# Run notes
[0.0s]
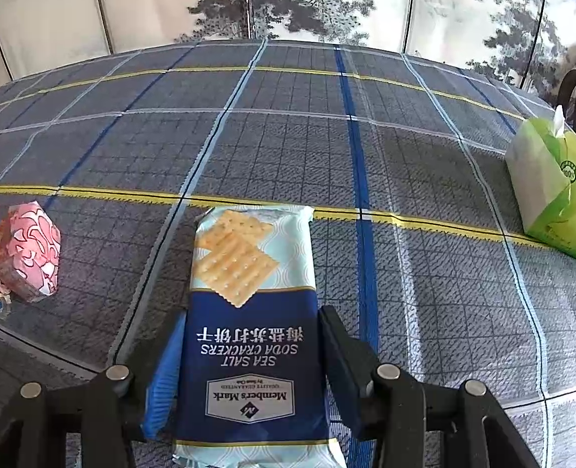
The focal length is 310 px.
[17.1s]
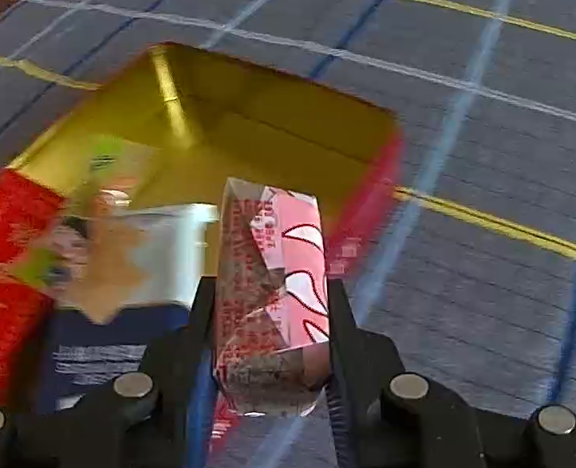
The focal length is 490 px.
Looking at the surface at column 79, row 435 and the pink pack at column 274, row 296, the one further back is the pink pack at column 274, row 296.
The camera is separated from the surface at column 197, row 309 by 10.2 cm.
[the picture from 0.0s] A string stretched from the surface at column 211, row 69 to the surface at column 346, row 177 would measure 23.3 cm.
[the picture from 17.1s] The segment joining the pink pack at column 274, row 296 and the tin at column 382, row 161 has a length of 13.1 cm.
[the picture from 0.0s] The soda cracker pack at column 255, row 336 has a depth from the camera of 10.5 cm.
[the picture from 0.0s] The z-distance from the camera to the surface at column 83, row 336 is 11.4 cm.
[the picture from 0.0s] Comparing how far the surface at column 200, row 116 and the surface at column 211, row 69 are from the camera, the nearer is the surface at column 200, row 116.
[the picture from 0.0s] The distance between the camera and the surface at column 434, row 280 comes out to 14.4 cm.
